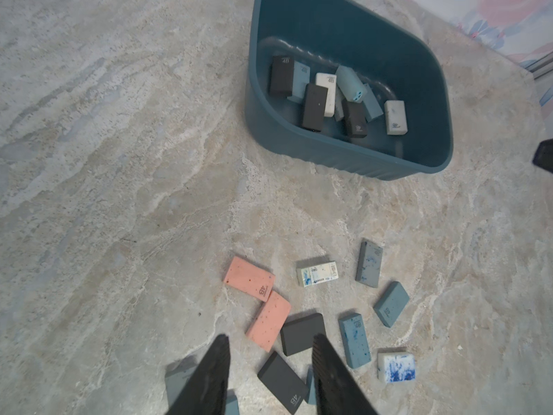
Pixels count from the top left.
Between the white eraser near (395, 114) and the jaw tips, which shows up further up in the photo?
The white eraser near (395, 114).
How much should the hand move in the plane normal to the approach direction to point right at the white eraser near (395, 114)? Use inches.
Right by 6.7 inches; up by 2.1 inches.
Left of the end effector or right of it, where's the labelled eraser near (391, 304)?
Right.
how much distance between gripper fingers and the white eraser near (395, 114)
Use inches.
About 13.0 inches.
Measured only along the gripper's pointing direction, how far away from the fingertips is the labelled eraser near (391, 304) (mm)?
About 127 millimeters.
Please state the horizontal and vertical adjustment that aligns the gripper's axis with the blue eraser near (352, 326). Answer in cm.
Right by 8.2 centimeters; down by 12.0 centimeters.
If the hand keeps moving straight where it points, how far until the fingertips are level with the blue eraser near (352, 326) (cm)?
About 10.2 centimeters.
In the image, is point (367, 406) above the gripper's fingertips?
No.
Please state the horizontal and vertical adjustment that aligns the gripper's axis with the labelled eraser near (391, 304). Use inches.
Right by 5.3 inches; down by 4.7 inches.
